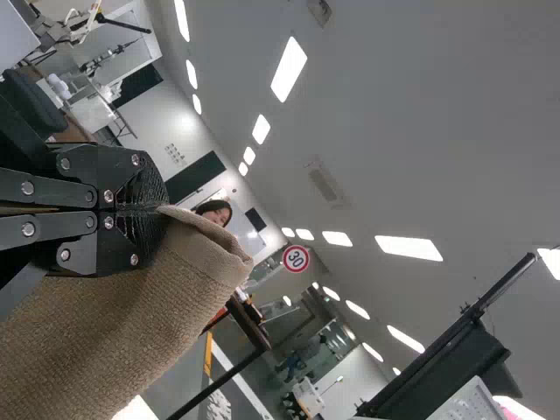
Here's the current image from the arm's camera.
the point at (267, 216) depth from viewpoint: 7303 mm
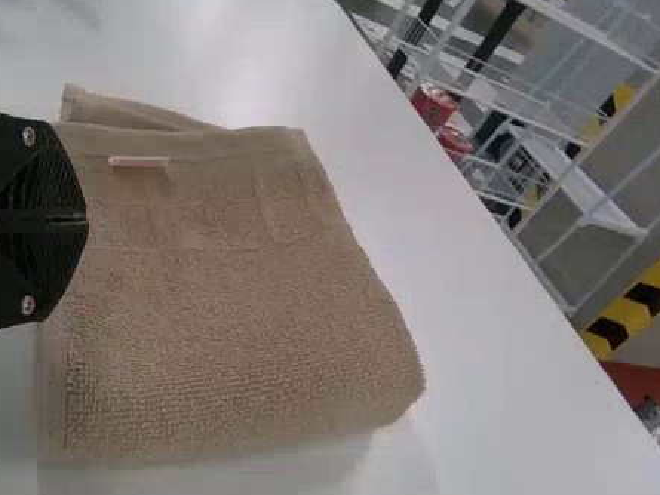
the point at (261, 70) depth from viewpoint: 615 mm
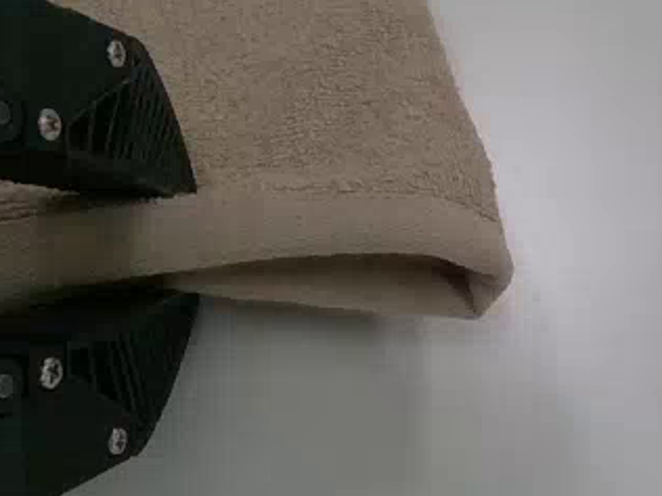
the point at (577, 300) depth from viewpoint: 237 mm
